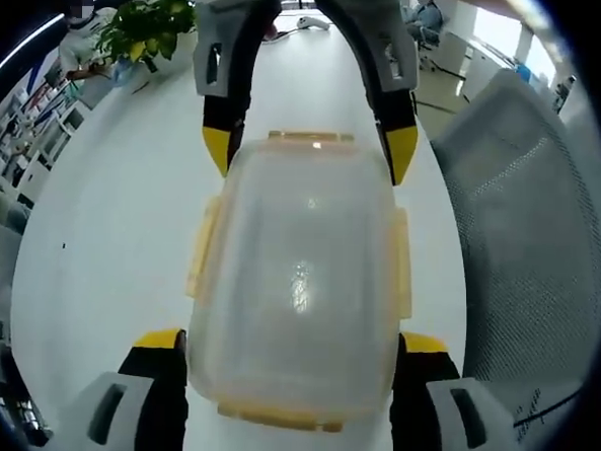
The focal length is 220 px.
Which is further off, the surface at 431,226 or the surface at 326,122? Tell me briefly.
Farther: the surface at 326,122
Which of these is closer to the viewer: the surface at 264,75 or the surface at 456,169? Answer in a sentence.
It's the surface at 456,169.
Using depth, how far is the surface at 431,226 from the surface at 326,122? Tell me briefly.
About 7.0 inches.
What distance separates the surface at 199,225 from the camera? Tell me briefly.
Close to 7.7 inches.
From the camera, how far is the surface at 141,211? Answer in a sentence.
It's roughly 8.4 inches from the lens.
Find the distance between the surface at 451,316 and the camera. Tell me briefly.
5.7 inches or so.
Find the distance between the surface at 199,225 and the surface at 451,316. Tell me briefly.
Around 10.1 inches.
